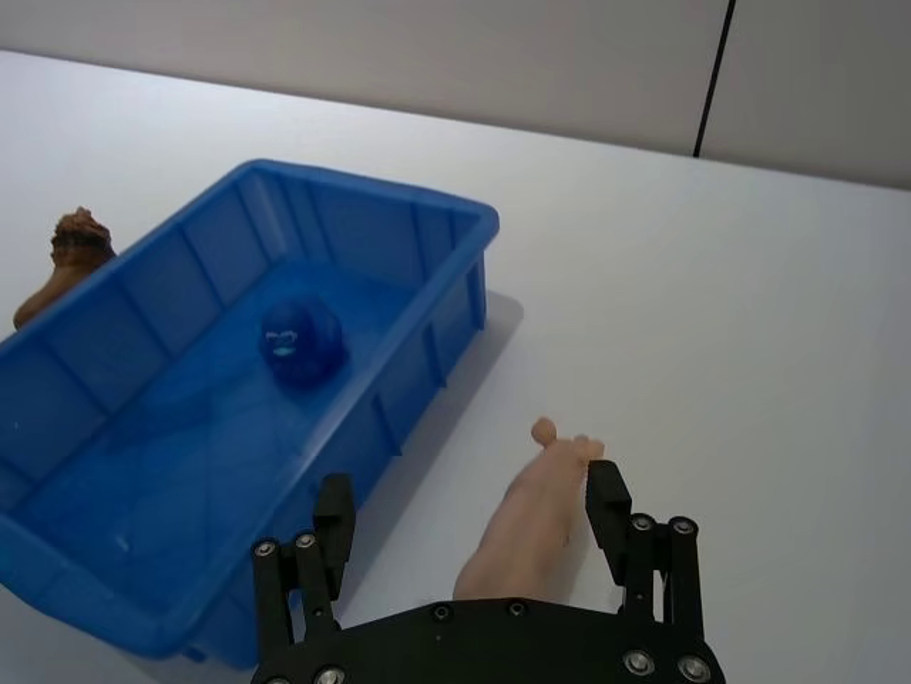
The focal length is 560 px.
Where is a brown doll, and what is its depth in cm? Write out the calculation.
Location: (517, 559)
Edge pixels: (499, 508), (568, 538)
Size in the image = sqrt((568 - 499)^2 + (538 - 508)^2) = 75 px
Physical size: about 2.8 cm
Depth = focal length * physical size / size in the image = 560 * 2.8 / 75 = 20.9 cm
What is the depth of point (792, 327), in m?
0.32
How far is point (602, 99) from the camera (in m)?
0.45
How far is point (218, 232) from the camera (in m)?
0.34
